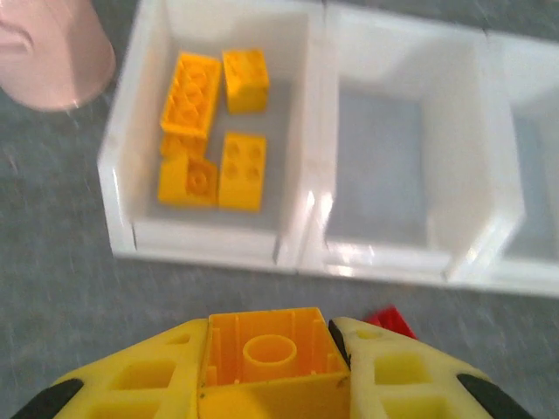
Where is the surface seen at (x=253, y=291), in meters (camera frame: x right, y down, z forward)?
(-0.016, 0.060, 0.253)

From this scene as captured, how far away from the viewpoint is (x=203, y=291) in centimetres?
24.8

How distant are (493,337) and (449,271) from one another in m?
0.084

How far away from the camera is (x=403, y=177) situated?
0.293 m

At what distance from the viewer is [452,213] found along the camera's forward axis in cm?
25.1

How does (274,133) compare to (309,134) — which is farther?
(274,133)

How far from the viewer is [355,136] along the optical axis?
298 mm

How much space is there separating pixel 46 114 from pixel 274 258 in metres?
0.215

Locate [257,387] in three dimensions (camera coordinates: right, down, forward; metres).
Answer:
(-0.004, 0.037, 0.072)

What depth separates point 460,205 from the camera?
241mm

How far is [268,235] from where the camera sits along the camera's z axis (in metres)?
0.218

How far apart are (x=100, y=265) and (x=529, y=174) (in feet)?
1.218

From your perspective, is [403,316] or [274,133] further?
[274,133]

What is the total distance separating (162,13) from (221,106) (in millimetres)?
80

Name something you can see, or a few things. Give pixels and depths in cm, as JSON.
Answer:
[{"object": "yellow-orange plastic brick", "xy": [266, 358], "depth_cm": 9.2}]

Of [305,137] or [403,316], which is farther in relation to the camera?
[403,316]

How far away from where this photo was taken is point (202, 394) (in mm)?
60

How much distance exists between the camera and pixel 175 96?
0.817 feet
